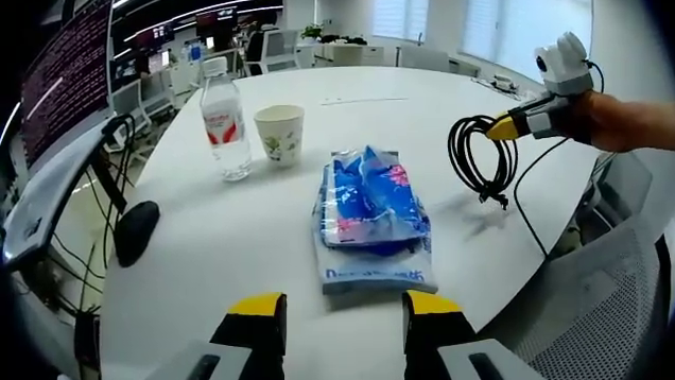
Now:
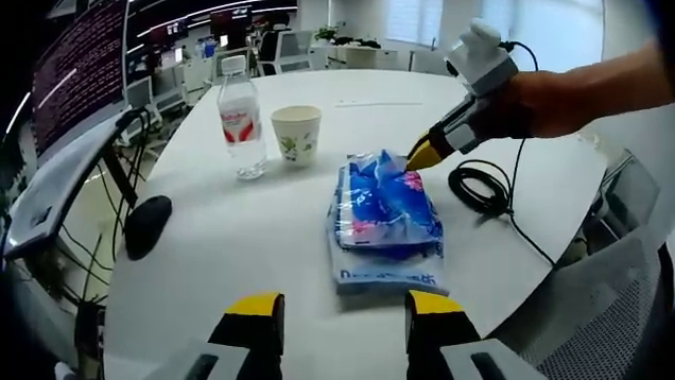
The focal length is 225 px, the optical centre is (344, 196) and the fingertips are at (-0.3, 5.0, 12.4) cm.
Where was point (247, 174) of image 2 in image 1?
[233, 176]
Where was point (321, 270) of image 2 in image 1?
[306, 269]
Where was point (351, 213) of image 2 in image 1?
[336, 211]
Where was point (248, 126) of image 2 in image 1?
[231, 128]
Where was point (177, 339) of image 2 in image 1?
[172, 342]
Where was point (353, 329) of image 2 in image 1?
[343, 329]
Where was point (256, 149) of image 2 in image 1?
[240, 150]
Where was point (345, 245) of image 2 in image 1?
[330, 244]
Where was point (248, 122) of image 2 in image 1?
[231, 124]
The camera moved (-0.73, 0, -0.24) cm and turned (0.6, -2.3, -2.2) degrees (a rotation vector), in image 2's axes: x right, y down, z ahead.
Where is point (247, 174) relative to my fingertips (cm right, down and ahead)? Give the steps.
Match in image 1: (233, 176)
Lens distortion: small
Without the rotation = (233, 176) rotated by (-0.6, 2.3, 2.2) degrees = (245, 175)
Disparity in x = 245 - 247 = -2 px, too small to triangulate
Depth by eye ≈ 30.6 cm
Right of the camera ≈ -14.2 cm
Down from the camera ≈ -3.3 cm
Offset = (right, down, depth) - fingertips = (-14.2, -3.3, 30.6) - (-0.3, 5.0, 12.4) = (-13.9, -8.3, 18.2) cm
Between the fingers? no
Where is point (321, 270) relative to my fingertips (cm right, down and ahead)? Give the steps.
Match in image 1: (306, 269)
Lens distortion: small
Without the rotation = (306, 269) rotated by (-0.6, 2.3, 2.2) degrees = (312, 270)
Disparity in x = 312 - 321 = -9 px, too small to triangulate
Depth by eye ≈ 20.8 cm
Right of the camera ≈ -2.3 cm
Down from the camera ≈ 7.1 cm
Offset = (right, down, depth) - fingertips = (-2.3, 7.1, 20.8) - (-0.3, 5.0, 12.4) = (-2.0, 2.1, 8.4) cm
Between the fingers? no
